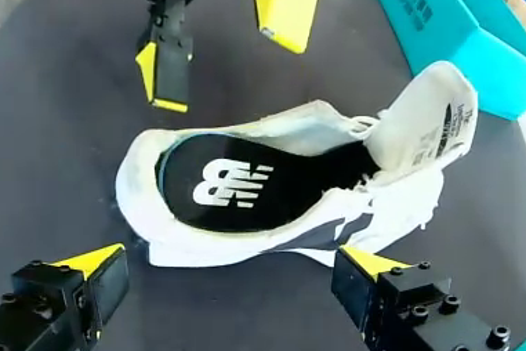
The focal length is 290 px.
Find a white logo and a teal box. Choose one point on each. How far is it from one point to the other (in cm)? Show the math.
White logo: at (229, 178), depth ≈ 17.7 cm
Teal box: at (447, 15), depth ≈ 27.9 cm
Gap across the image ≈ 34.6 cm
Depth gap = 27.9 − 17.7 = 10.2 cm
Total distance = √(gap across the image² + depth gap²) = √(34.6² + 10.2²) = 36.1 cm
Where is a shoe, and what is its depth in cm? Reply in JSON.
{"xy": [309, 178], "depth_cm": 19.7}
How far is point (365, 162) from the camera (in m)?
0.188
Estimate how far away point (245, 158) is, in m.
0.182
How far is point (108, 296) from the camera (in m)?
0.085
